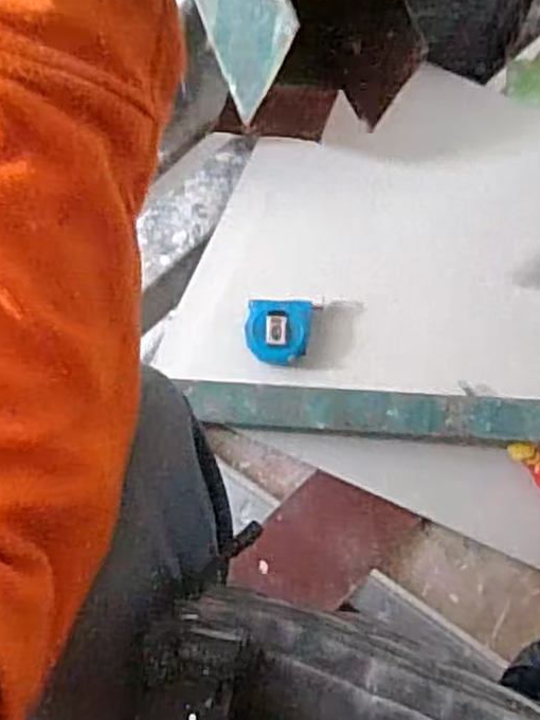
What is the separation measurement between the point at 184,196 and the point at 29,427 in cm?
54.8

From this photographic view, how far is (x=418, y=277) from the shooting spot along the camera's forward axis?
2.360ft

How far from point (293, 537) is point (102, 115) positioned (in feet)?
1.698

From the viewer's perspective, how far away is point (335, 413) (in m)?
0.675

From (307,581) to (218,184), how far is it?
1.320 feet

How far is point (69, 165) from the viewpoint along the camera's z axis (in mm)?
251

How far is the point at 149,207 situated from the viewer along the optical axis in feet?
2.578

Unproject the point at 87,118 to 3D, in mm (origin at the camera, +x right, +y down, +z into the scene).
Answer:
(-60, -80, 249)

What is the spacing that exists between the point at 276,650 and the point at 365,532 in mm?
414

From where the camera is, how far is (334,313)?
28.66 inches

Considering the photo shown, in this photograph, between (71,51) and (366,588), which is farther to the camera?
(366,588)

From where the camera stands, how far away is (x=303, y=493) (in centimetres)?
71.1

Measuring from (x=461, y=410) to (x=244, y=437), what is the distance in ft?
0.691

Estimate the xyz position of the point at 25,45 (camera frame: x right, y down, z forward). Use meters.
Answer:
(-0.074, -0.096, 0.230)

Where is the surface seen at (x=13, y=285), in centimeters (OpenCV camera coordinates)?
(-8.5, -2.5, 25.2)

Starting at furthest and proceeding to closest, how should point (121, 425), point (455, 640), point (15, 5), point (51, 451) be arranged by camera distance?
point (455, 640), point (121, 425), point (51, 451), point (15, 5)

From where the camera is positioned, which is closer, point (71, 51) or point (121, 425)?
point (71, 51)

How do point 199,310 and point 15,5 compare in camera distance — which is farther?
point 199,310

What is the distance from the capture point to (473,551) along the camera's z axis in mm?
720

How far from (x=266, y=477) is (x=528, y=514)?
0.257 m

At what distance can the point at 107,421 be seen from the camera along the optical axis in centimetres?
30.5

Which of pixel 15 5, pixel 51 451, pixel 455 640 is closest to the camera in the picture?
pixel 15 5

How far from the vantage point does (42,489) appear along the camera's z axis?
0.927 feet
